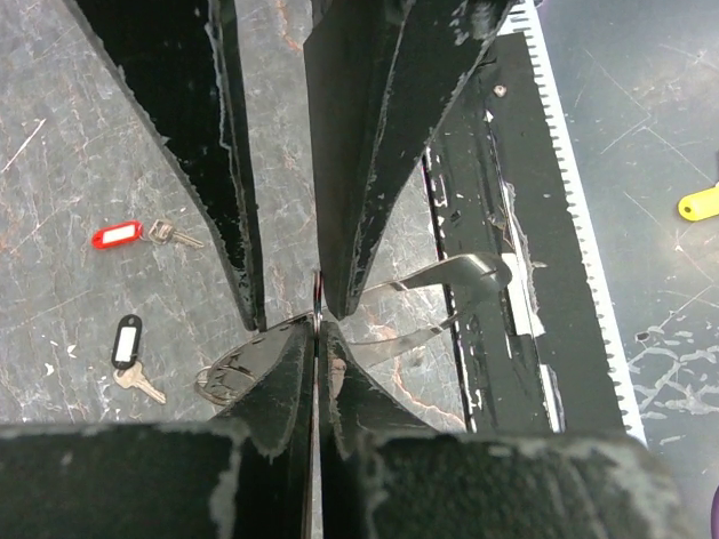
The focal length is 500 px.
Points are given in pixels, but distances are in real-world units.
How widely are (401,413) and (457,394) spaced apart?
0.335 m

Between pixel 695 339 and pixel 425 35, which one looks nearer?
pixel 425 35

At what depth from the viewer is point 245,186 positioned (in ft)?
0.282

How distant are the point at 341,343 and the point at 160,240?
364mm

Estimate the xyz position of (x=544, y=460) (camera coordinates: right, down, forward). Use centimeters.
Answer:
(1.2, 1.3, 3.3)

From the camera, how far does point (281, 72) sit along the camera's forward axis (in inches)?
19.10

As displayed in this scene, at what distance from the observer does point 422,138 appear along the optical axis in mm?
87

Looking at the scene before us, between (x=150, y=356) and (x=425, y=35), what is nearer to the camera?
(x=425, y=35)

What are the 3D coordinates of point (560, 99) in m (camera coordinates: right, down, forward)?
(0.184, -0.156, 0.467)

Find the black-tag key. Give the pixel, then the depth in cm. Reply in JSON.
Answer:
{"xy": [127, 350], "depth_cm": 41.0}

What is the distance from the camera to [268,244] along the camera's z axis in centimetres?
43.9

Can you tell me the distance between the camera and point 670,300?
41.6 cm

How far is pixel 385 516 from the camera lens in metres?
0.032

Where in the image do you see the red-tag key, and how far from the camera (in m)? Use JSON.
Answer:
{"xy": [130, 233], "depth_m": 0.438}

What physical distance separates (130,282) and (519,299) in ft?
1.113

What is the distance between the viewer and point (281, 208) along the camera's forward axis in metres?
0.447

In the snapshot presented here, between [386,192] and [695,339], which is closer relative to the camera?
[386,192]

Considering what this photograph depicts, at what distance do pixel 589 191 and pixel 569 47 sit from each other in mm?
148

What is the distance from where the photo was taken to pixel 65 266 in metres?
0.437
